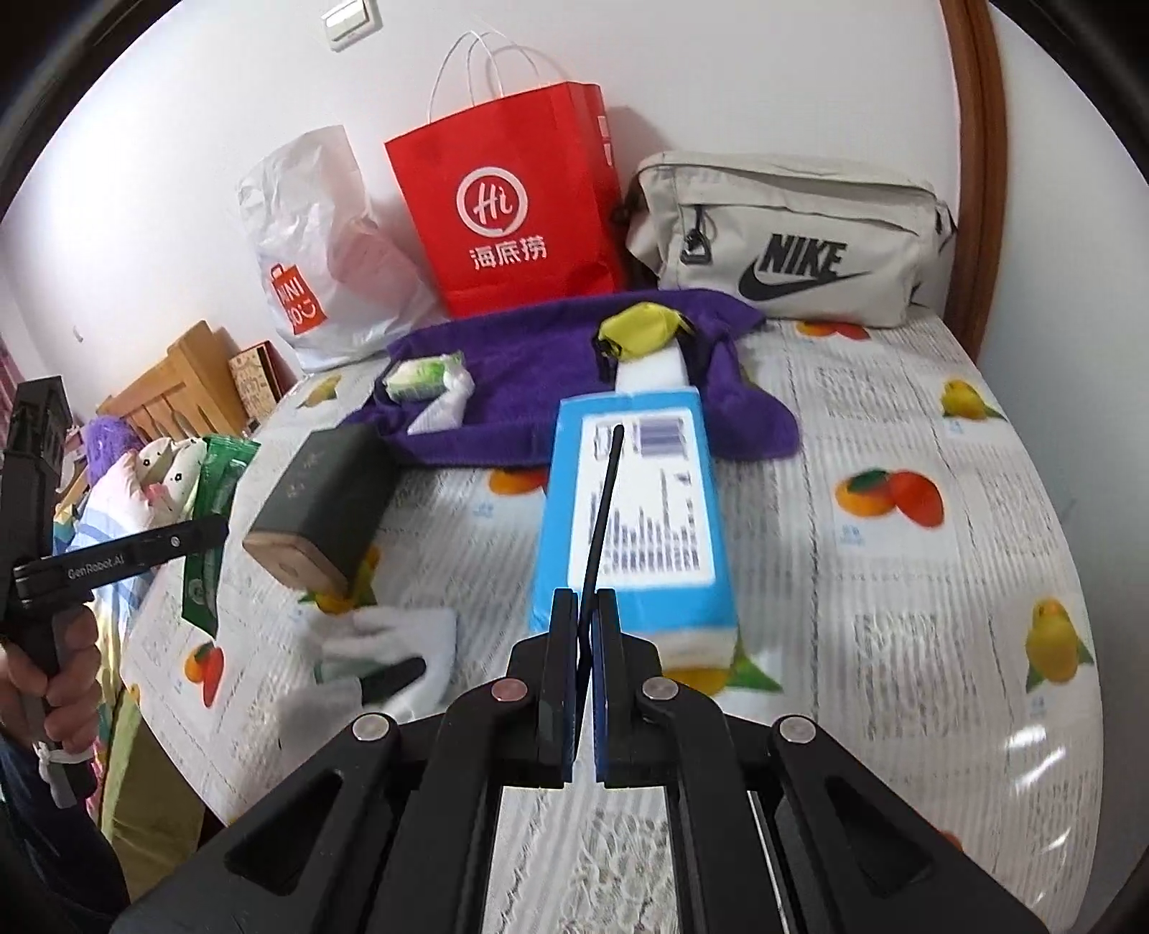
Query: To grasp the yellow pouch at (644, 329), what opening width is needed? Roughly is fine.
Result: ~4 cm
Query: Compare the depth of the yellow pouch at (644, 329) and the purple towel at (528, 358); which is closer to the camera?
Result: the yellow pouch
